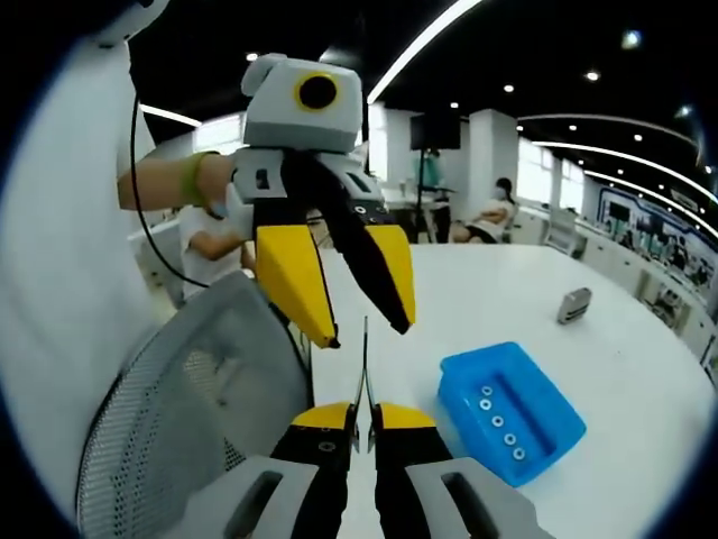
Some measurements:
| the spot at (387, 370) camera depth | 30.2 cm |
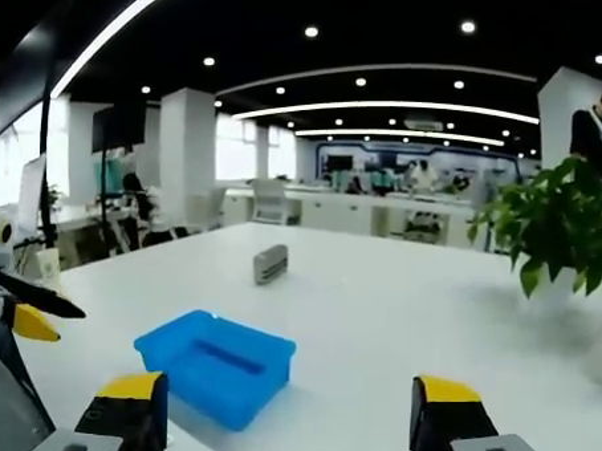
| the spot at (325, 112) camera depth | 563.4 cm |
